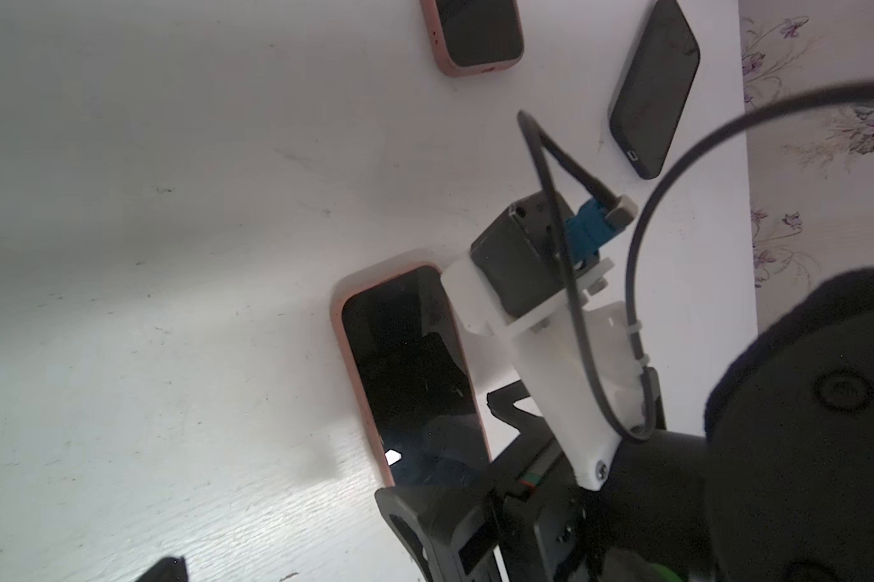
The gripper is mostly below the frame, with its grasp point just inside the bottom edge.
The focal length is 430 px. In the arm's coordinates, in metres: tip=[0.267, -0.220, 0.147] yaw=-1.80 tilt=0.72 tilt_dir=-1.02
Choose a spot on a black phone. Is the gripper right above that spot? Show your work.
Black phone: pixel (396, 330)
Where the gripper would land: (253, 447)
Offset right in the image ≈ 0.083 m
Offset up in the image ≈ 0.055 m
Image right, in the arm's axes = (cos(yaw), sin(yaw)) = (cos(-1.80), sin(-1.80)) = (-0.227, -0.974)
Image up, in the arm's axes = (-sin(yaw), cos(yaw)) = (0.974, -0.227)
Move = offset right · image right + offset up · image up = 0.083 · (-0.227, -0.974) + 0.055 · (0.974, -0.227) = (0.035, -0.093) m
Target = tip + move = (0.267, -0.220) + (0.035, -0.093) = (0.302, -0.313) m
Length of the move = √(0.035² + (-0.093)²) = 0.099 m
Lined up (within 0.02 m)? 0.099 ≥ 0.02, so no
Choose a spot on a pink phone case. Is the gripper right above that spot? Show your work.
Pink phone case: pixel (456, 71)
Where the gripper would land: (253, 447)
Offset right in the image ≈ 0.120 m
Offset up in the image ≈ 0.207 m
Image right, in the arm's axes = (cos(yaw), sin(yaw)) = (cos(-1.80), sin(-1.80)) = (-0.227, -0.974)
Image up, in the arm's axes = (-sin(yaw), cos(yaw)) = (0.974, -0.227)
Move = offset right · image right + offset up · image up = 0.120 · (-0.227, -0.974) + 0.207 · (0.974, -0.227) = (0.174, -0.164) m
Target = tip + move = (0.267, -0.220) + (0.174, -0.164) = (0.441, -0.384) m
Length of the move = √(0.174² + (-0.164)²) = 0.239 m
Lined up (within 0.02 m)? 0.239 ≥ 0.02, so no
